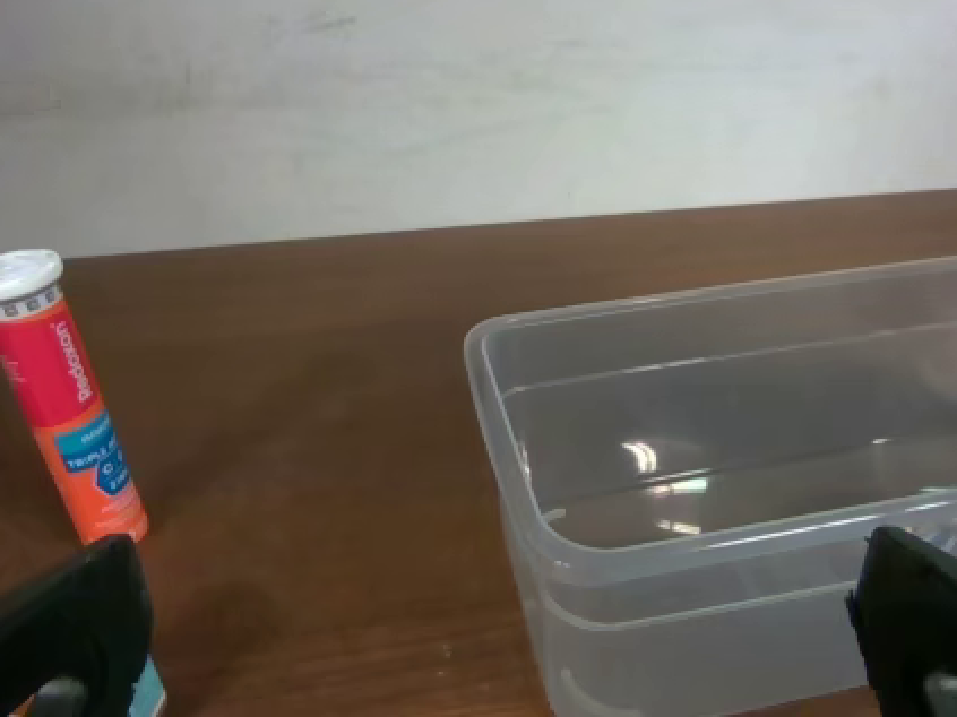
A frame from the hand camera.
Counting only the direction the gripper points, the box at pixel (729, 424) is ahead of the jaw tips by 21.7 cm.
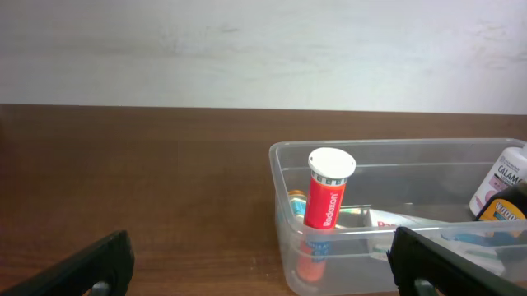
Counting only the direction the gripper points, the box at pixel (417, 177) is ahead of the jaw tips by 21.8 cm.
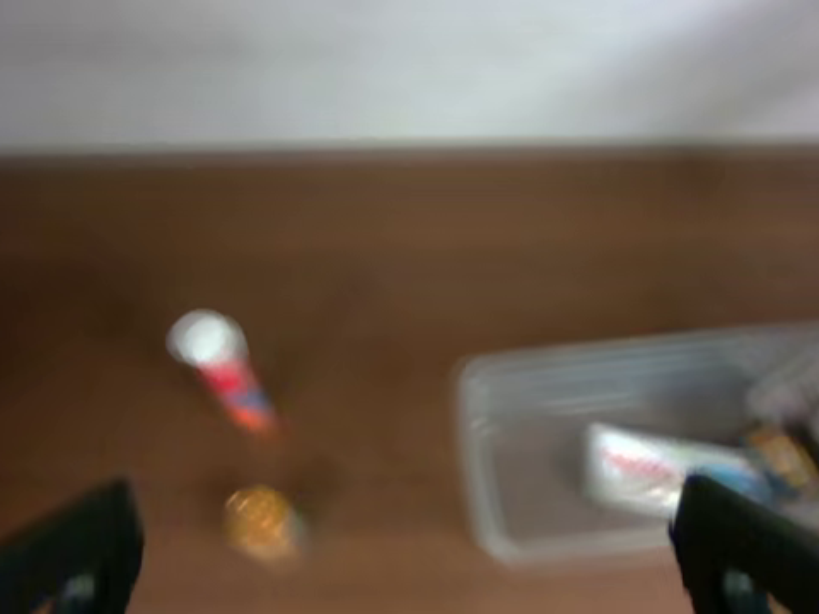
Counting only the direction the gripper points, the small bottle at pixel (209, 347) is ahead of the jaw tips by 23.3 cm.
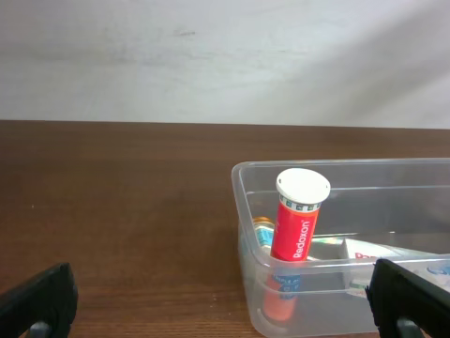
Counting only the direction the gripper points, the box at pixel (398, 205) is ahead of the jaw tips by 21.8 cm.
